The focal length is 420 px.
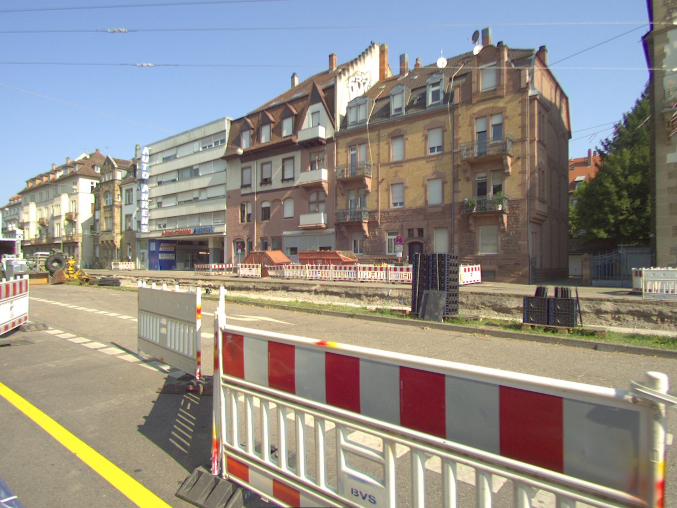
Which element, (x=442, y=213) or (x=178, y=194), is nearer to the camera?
(x=442, y=213)

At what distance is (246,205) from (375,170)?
15484 mm

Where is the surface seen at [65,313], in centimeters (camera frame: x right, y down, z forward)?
(-709, 151, 1051)

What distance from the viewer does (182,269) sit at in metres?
55.0

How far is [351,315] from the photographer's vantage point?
372 inches

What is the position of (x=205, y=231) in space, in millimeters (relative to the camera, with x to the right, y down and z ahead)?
(-14704, -2424, 45503)

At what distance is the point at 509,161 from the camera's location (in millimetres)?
26554

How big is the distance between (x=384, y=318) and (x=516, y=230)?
20210 mm

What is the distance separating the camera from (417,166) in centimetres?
3055

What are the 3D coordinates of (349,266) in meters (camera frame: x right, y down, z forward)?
(0.69, 0.80, 27.53)

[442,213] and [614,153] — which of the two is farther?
[614,153]

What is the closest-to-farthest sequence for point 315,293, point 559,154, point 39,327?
1. point 39,327
2. point 315,293
3. point 559,154

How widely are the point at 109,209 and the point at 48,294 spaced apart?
47.6 m

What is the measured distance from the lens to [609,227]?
4261cm

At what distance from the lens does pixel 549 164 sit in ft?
102

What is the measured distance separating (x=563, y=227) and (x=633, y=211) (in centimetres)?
1202

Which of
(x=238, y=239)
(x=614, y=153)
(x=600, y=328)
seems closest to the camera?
(x=600, y=328)

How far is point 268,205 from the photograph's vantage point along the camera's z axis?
40.1 meters

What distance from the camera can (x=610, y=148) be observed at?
47680 millimetres

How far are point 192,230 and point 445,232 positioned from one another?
30.0m

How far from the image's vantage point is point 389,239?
32081 mm

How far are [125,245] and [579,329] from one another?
6083 centimetres

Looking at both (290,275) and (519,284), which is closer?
(519,284)
